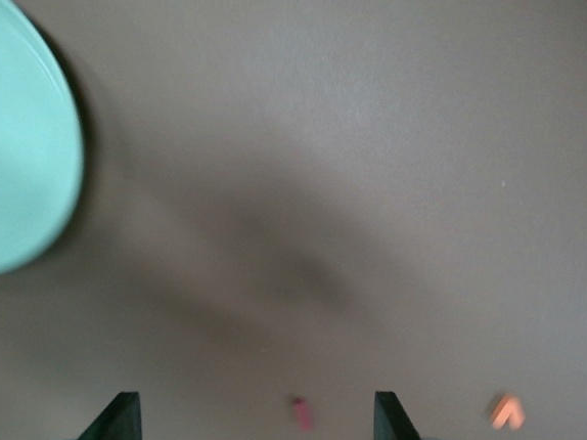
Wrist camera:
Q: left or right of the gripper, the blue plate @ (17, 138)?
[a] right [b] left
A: [b]
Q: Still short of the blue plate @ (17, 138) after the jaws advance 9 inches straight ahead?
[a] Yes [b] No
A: [b]
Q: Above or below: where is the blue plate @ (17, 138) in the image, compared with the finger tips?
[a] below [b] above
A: [b]
